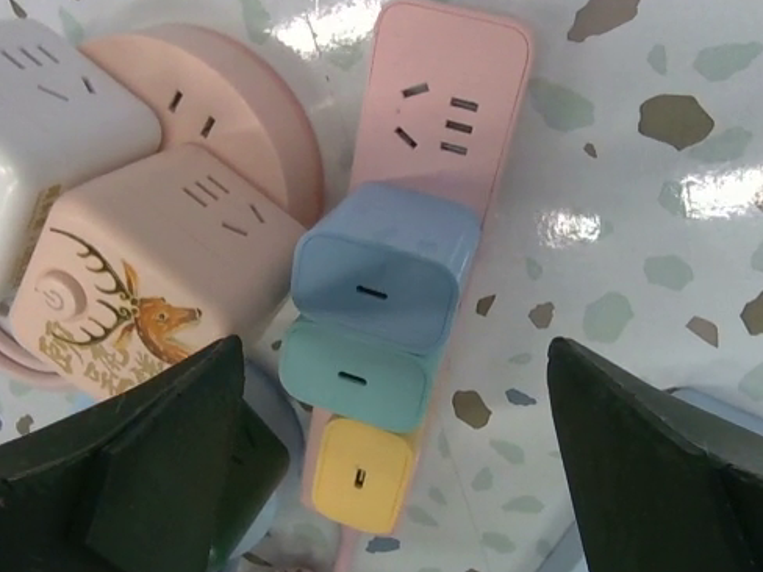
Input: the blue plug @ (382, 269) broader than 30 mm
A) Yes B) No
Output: A)
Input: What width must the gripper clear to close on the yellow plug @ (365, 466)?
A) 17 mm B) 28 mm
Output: B)
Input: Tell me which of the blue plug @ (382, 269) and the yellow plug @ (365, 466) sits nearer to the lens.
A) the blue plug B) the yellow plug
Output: A)
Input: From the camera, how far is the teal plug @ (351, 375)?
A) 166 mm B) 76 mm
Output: A)
